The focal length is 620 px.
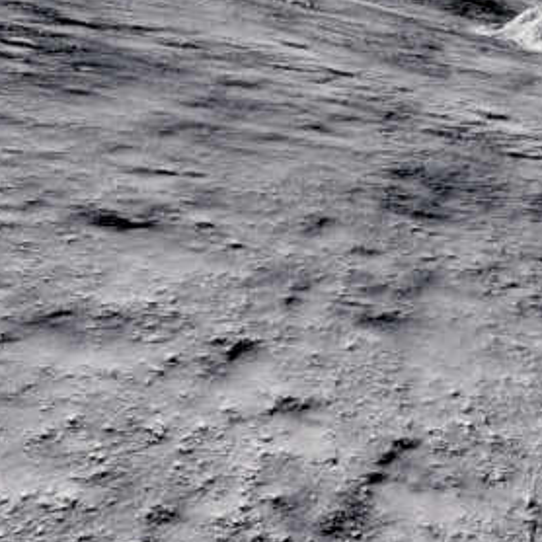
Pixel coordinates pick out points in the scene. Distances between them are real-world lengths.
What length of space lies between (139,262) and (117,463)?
3.37 metres

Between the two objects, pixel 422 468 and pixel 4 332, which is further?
pixel 4 332

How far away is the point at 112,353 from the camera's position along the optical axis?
23.6 feet

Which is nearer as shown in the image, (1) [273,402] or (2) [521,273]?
(1) [273,402]

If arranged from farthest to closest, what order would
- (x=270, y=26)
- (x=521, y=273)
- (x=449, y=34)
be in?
1. (x=449, y=34)
2. (x=270, y=26)
3. (x=521, y=273)

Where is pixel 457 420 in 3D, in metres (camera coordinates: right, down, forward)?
(2.21, 1.71, 7.44)

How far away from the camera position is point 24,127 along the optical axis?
11.6m

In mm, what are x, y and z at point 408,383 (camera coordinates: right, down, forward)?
(1724, 1344, 7827)

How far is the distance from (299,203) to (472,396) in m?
5.03

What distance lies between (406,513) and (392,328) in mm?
3005

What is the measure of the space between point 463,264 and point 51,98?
353 inches

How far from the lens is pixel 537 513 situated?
256 inches

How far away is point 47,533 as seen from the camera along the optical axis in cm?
537

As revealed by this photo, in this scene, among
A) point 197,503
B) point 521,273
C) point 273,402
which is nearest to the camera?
point 197,503

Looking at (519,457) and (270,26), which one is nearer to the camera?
(519,457)

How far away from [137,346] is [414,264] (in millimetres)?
5123

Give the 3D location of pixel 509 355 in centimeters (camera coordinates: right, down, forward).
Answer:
(340, 116, 879)

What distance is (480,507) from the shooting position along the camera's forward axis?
6421 mm

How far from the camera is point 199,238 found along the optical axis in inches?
382

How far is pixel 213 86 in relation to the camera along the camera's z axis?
16.2 meters

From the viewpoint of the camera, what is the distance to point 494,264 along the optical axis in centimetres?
1118

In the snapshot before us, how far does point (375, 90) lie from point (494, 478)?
1536 centimetres

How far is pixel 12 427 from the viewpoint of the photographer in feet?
20.1
